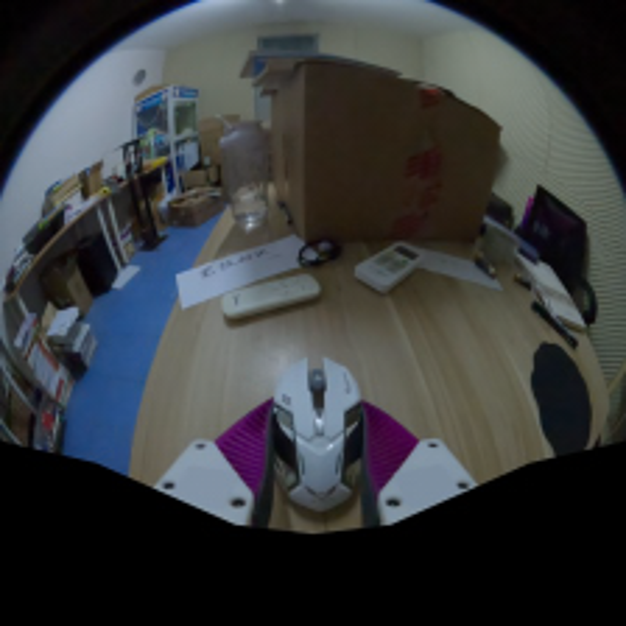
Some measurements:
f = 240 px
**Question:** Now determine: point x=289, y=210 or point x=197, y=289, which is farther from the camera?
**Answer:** point x=289, y=210

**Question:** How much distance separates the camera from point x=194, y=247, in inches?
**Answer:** 75.0

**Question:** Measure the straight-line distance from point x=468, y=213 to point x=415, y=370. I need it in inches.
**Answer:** 15.1

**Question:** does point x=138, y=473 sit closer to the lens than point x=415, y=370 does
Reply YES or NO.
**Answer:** YES.

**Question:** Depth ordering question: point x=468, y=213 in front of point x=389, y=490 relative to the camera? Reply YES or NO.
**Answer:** NO.

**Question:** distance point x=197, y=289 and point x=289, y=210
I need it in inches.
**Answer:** 10.3

